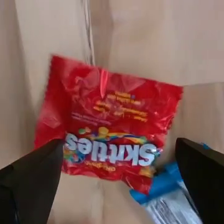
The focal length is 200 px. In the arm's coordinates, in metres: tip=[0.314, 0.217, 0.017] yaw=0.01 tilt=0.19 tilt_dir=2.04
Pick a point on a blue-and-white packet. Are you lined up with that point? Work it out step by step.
Blue-and-white packet: pixel (168, 186)
Where the gripper would land: (122, 139)
Offset right in the picture ≈ 0.030 m
Offset up in the picture ≈ -0.030 m
Picture right, in the arm's axes = (cos(yaw), sin(yaw)) = (cos(0.01), sin(0.01)) = (1.000, 0.010)
Picture up, in the arm's axes = (-sin(yaw), cos(yaw)) = (-0.010, 1.000)
Move = offset right × picture right + offset up × picture up = 0.030 × (1.000, 0.010) + (-0.030) × (-0.010, 1.000) = (0.030, -0.030) m
Target = tip + move = (0.314, 0.217) + (0.030, -0.030) = (0.344, 0.187) m
Length of the move = √(0.030² + (-0.030)²) = 0.042 m
Lined up (within 0.02 m)? 0.042 ≥ 0.02, so no
